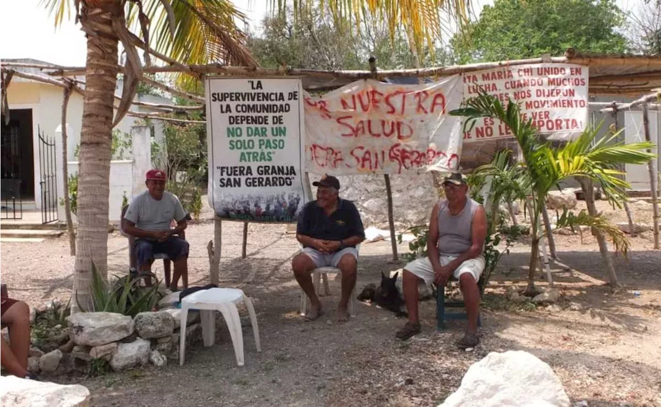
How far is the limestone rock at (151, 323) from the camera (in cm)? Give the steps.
Edge pixels: (134, 325), (174, 325)
Actual size ≈ 29.8 cm
Apparent size = 174 − 134 = 40 px
Focal length ≈ 670 px
Depth = focal length × actual size / apparent size = 670 × 29.8 / 40 = 499.1 cm
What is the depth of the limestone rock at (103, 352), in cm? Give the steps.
Edge pixels: (88, 354), (117, 347)
Actual size ≈ 20.9 cm
Apparent size = √((117 − 88)² + (354 − 347)²) = 30 px
Depth = focal length × actual size / apparent size = 670 × 20.9 / 30 = 466.8 cm
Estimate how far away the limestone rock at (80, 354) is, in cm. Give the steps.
Edge pixels: (70, 353), (89, 353)
Actual size ≈ 13.8 cm
Apparent size = 89 − 70 = 19 px
Depth = focal length × actual size / apparent size = 670 × 13.8 / 19 = 486.6 cm
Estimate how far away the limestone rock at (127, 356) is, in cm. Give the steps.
Edge pixels: (109, 360), (150, 349)
Actual size ≈ 30.8 cm
Apparent size = √((150 − 109)² + (360 − 349)²) = 42 px
Depth = focal length × actual size / apparent size = 670 × 30.8 / 42 = 491.3 cm
